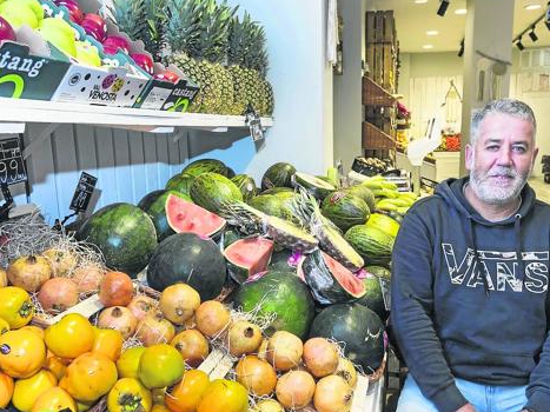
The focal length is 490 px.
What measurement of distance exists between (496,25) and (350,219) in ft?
22.9

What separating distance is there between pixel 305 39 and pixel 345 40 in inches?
100.0

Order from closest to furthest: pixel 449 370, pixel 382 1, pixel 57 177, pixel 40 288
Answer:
pixel 40 288 → pixel 449 370 → pixel 57 177 → pixel 382 1

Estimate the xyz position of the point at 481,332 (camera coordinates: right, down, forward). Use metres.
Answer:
(0.68, 0.42, 1.61)

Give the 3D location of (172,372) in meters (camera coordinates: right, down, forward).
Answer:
(-0.22, 0.36, 1.07)

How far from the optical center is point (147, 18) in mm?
2008

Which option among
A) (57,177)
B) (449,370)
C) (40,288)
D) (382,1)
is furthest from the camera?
(382,1)

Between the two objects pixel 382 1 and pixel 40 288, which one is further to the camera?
pixel 382 1

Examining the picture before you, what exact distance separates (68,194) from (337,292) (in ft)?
3.67

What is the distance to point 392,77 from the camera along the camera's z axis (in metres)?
6.30

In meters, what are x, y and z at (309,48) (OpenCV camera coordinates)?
(0.21, -0.96, 2.97)

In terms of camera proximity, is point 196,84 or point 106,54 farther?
point 196,84

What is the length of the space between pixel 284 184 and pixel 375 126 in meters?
2.99

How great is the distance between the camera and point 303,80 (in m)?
3.01

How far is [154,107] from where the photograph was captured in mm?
1698

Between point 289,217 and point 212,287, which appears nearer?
point 212,287

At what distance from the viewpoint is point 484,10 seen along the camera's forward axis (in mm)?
7739

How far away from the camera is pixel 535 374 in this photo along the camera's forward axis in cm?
154

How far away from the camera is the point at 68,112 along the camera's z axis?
4.04ft

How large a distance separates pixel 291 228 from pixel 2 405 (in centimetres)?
107

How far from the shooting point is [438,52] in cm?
1453

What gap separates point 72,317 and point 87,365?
0.12 metres

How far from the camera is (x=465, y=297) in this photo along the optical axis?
162 cm
